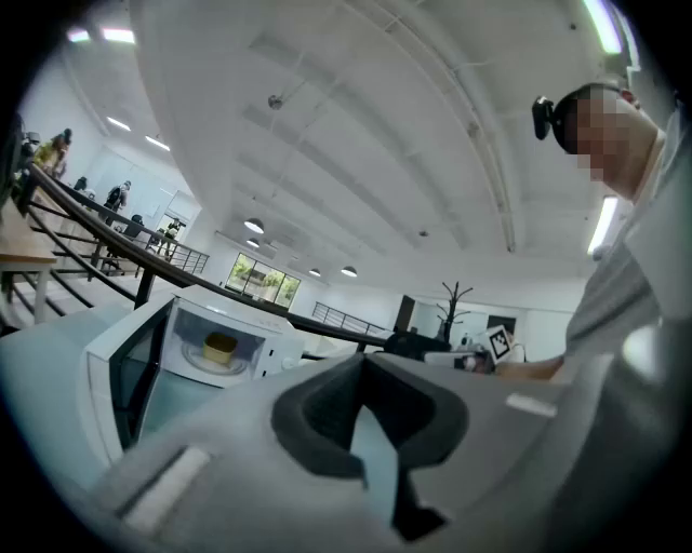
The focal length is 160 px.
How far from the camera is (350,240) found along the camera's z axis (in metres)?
5.199

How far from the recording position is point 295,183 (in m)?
3.616

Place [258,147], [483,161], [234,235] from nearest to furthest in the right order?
[483,161] < [258,147] < [234,235]

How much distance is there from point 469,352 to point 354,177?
3.571 metres

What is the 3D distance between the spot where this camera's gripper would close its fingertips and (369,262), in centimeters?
599.8

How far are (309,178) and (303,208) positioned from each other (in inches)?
45.81

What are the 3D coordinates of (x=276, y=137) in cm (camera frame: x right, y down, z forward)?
(-153.1, -275.1, 251.0)

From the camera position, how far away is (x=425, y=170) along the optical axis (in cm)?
230.6

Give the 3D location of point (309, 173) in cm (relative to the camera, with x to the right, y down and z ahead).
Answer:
(-96.4, -227.6, 323.4)

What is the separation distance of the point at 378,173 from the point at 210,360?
11.130 ft

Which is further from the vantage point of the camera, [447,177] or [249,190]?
[249,190]

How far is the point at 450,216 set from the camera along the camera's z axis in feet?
9.732

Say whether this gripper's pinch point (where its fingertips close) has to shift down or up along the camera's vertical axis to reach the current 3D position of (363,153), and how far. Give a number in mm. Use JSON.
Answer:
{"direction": "up", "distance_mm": 2202}

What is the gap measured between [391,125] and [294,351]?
282.7 cm

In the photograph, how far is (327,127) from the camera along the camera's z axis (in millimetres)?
2189

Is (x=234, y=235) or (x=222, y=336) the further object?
(x=234, y=235)

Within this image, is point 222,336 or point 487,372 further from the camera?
point 222,336

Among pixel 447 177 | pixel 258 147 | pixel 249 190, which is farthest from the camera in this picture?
pixel 249 190

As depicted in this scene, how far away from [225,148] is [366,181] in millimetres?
3190

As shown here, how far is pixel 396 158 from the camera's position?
2.151 meters

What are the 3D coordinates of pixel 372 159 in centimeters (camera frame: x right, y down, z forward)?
(34.3, -206.8, 254.3)

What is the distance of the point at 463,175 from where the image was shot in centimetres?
205.7

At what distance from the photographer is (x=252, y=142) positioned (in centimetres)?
265.6

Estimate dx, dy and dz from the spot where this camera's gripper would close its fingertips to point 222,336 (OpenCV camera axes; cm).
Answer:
(-57.0, 21.0, 46.0)

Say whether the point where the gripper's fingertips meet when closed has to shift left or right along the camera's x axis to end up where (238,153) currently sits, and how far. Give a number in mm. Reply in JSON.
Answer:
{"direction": "left", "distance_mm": 2839}

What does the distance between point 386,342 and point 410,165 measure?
8.815 ft

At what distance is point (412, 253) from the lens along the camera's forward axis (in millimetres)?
4751
